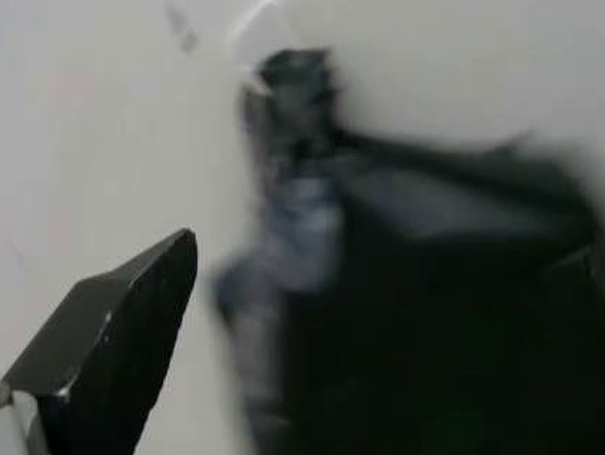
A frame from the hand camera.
Could you work out the distance between the black bag at (x=418, y=349) and pixel (x=444, y=130)? (Unit: centimeters) 11.1
Give the 3D distance separating pixel (x=517, y=40) and pixel (x=542, y=209). (Unit: centimeters) 8.1
Tell me the distance from the viewpoint to the black bag at (x=418, y=349). (Unit: centimeters) 30.5
